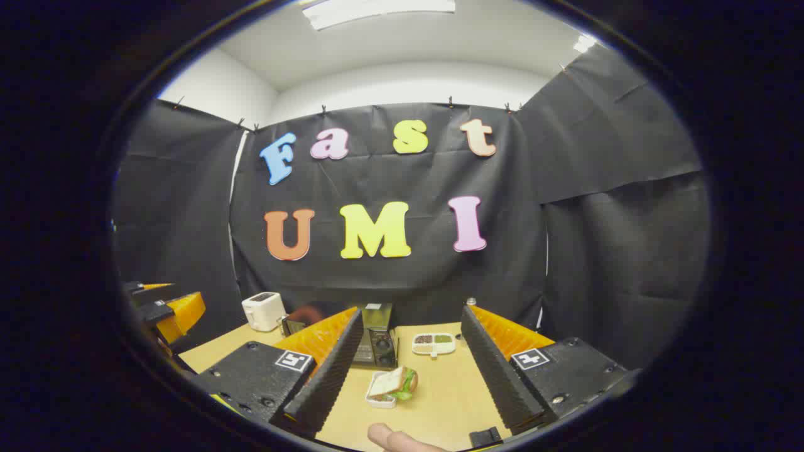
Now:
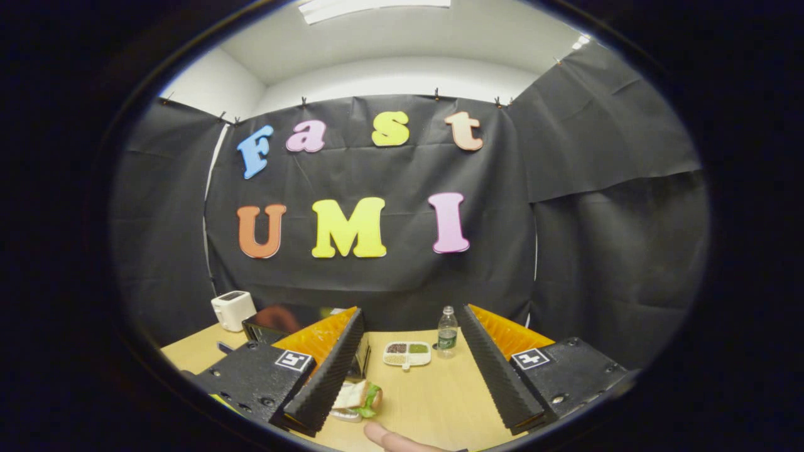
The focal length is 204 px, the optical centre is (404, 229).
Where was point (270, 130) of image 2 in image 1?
[292, 138]
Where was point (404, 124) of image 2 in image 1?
[423, 132]
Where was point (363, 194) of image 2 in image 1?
[387, 198]
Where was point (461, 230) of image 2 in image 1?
[478, 231]
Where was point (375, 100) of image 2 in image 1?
[393, 108]
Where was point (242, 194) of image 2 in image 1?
[268, 200]
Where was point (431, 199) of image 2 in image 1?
[450, 203]
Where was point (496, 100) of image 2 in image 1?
[506, 106]
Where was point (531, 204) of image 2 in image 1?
[541, 205]
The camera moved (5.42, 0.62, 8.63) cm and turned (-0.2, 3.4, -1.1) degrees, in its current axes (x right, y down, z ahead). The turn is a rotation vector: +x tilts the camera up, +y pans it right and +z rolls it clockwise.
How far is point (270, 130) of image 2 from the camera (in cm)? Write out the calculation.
In image 1: (292, 138)
Lens distortion: too large to triangulate
Estimated depth ≈ 85.2 cm
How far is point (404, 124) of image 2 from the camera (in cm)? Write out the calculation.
In image 1: (423, 132)
Lens distortion: too large to triangulate
Estimated depth ≈ 95.9 cm
